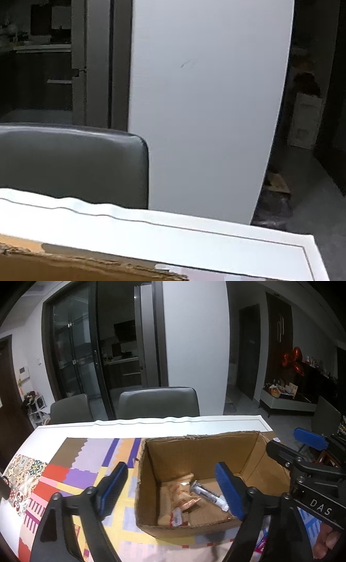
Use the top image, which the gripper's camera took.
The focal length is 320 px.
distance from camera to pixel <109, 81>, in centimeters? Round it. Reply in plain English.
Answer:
From the viewpoint of this photo, pixel <109, 81> is 134 cm away.
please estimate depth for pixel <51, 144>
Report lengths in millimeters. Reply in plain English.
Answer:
Pixel <51, 144> appears at a camera distance of 590 mm.
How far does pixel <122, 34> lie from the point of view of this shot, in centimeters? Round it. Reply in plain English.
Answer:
The camera is separated from pixel <122, 34> by 118 cm.
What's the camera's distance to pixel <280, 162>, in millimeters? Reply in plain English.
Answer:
The range from the camera to pixel <280, 162> is 2871 mm.
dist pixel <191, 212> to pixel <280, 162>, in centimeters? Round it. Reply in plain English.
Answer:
Pixel <280, 162> lies at a distance from pixel <191, 212> of about 172 cm.
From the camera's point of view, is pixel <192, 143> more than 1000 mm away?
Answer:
yep
